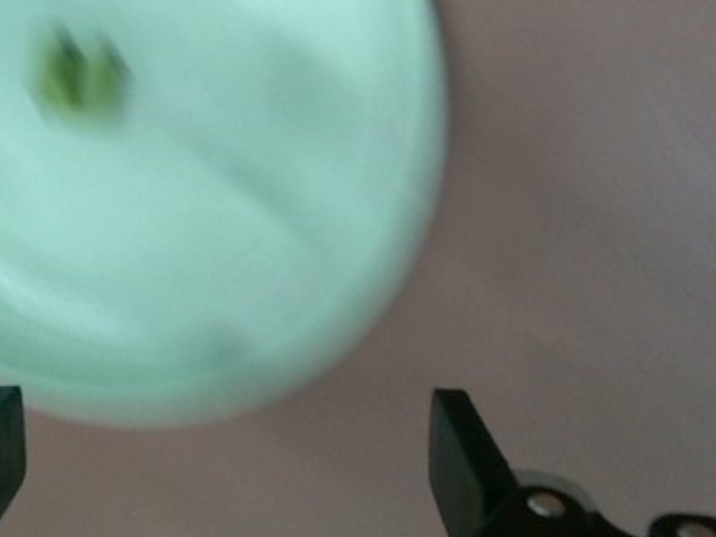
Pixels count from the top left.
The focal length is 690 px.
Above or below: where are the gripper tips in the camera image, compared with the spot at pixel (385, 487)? above
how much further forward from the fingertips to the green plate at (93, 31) 44 millimeters
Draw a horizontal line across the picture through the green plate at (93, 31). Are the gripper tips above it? no
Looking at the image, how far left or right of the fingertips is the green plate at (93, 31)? left 41 millimeters
